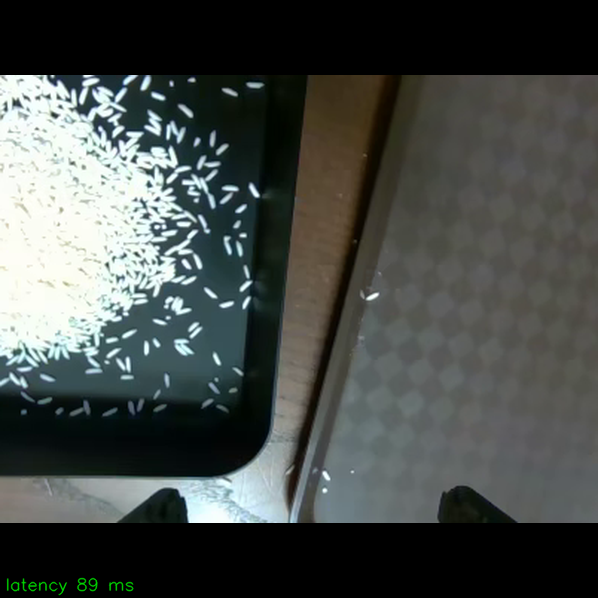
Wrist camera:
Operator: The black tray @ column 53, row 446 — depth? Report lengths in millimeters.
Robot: 203
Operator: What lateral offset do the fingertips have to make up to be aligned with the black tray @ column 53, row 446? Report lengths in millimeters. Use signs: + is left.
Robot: 107
